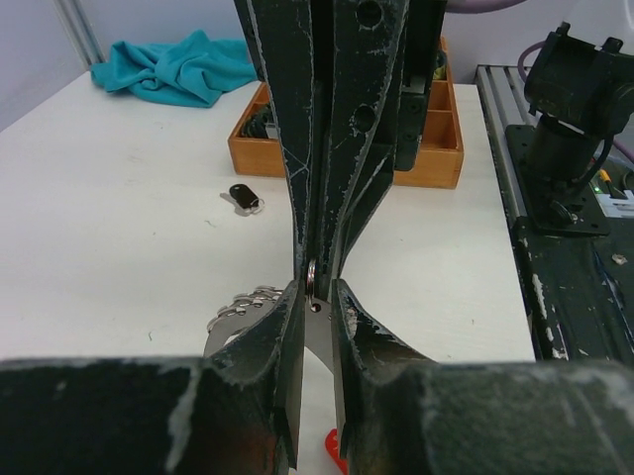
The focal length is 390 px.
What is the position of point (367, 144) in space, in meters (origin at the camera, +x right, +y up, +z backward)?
(0.016, 0.033, -0.137)

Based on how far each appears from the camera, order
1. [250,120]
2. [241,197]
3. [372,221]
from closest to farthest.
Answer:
1. [372,221]
2. [241,197]
3. [250,120]

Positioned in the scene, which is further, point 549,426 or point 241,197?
point 241,197

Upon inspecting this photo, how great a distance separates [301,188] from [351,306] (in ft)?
0.175

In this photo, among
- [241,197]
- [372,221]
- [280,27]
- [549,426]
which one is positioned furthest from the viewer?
[241,197]

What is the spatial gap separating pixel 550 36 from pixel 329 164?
0.328 m

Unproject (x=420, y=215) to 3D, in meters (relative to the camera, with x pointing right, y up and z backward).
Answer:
(0.102, 0.023, -0.407)

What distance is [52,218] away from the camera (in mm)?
428

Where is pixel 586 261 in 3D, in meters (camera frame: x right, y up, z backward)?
(0.242, -0.023, -0.350)

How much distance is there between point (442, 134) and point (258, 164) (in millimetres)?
229

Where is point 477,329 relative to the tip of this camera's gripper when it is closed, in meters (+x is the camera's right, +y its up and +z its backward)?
(0.127, -0.055, -0.161)

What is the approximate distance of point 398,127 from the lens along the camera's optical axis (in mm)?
168

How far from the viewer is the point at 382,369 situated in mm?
68

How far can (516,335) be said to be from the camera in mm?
305

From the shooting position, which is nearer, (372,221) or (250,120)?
(372,221)

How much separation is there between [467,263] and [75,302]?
1.177ft

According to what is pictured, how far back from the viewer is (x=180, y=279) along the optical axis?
0.359 m

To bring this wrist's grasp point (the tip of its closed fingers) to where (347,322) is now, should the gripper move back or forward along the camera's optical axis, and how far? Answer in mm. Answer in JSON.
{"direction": "back", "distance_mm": 50}

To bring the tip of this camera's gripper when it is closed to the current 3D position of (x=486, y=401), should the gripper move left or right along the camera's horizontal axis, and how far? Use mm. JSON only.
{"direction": "right", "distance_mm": 16}

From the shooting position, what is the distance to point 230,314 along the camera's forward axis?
0.165 m

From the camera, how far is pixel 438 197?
16.74 inches

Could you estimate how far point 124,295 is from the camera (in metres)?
0.349

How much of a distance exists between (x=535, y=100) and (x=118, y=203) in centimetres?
45.6

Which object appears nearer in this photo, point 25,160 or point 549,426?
point 549,426

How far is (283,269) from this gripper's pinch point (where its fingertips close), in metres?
0.216

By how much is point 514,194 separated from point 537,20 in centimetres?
37.3

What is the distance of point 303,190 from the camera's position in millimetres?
146
